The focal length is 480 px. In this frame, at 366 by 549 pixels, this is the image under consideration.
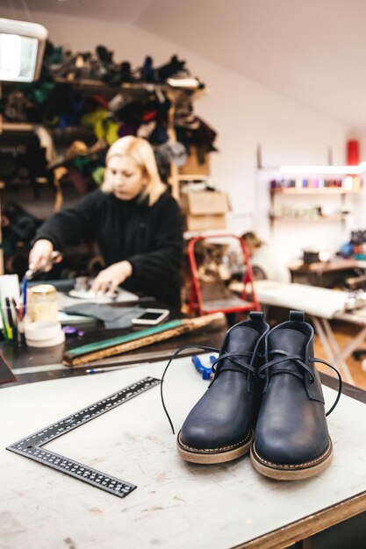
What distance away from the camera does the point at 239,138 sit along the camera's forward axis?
4945 millimetres

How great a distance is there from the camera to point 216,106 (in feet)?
15.7

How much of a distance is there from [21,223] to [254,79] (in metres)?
1.94

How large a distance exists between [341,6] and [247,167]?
386 cm

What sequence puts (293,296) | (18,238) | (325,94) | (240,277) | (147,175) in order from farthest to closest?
1. (240,277)
2. (18,238)
3. (293,296)
4. (147,175)
5. (325,94)

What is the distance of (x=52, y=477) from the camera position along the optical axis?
677mm

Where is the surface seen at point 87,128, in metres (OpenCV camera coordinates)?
(-0.75, -1.14, 3.78)

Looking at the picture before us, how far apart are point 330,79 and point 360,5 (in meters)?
0.27

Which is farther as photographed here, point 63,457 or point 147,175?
point 147,175

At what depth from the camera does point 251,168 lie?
504 cm

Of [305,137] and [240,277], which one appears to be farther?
[240,277]

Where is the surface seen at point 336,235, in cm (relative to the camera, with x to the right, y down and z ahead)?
(116, -29, 365)

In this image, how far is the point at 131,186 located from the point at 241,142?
9.88ft

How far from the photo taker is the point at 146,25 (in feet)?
13.4

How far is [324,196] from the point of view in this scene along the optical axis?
14.1 feet

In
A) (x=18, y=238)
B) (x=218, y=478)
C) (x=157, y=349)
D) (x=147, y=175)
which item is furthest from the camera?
(x=18, y=238)

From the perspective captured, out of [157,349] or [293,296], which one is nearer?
[157,349]

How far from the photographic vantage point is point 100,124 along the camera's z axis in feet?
12.1

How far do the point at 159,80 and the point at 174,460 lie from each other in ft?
12.1

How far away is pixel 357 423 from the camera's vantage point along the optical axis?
814 mm

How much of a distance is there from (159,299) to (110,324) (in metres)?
0.84

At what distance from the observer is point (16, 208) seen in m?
3.69

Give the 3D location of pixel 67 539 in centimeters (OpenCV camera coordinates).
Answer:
(-13, 30, 55)
